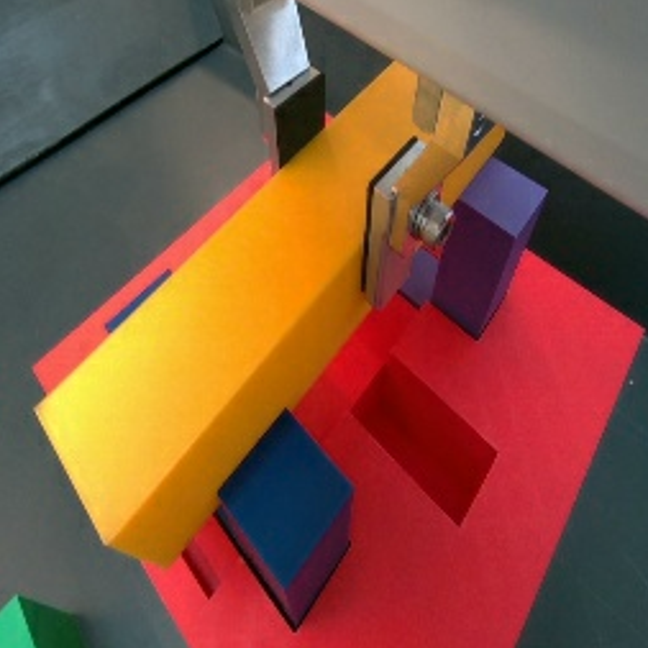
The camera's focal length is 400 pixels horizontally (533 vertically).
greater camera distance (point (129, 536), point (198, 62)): point (198, 62)
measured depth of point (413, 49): 72 mm
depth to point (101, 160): 371 mm
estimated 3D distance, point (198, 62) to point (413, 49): 445 mm
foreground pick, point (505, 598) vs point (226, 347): point (226, 347)
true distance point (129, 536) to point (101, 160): 357 mm
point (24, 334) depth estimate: 282 mm
